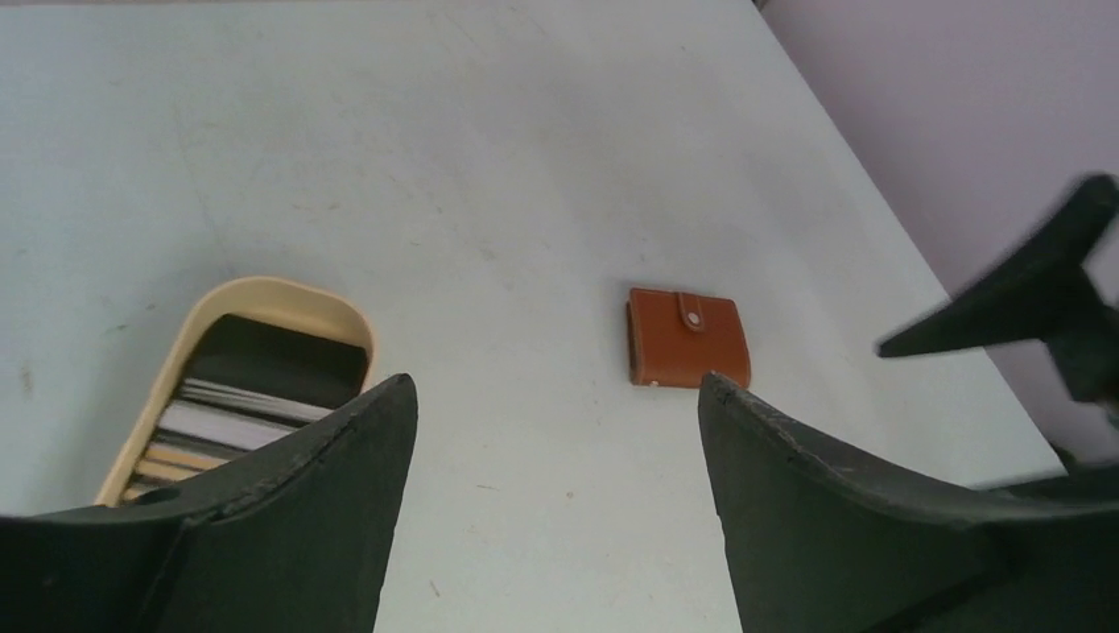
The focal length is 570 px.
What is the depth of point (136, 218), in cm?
35.6
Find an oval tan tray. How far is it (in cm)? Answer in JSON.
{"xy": [277, 302], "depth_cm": 34.4}
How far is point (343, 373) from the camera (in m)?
0.34
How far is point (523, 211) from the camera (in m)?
0.47
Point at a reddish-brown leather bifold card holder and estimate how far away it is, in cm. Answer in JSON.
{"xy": [685, 326], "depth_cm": 45.5}
